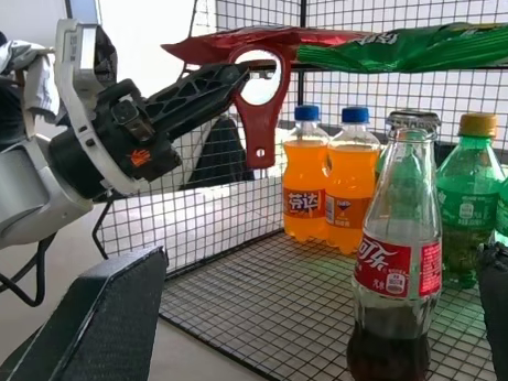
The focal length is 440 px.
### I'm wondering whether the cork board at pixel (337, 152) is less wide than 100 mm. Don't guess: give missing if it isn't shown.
missing

